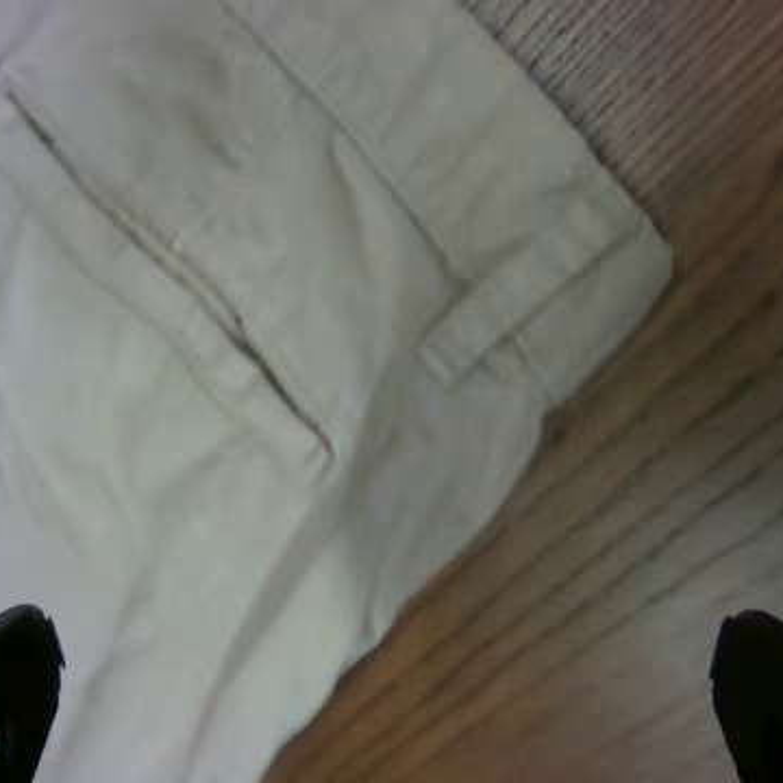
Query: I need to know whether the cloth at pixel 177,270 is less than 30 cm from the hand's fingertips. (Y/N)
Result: Y
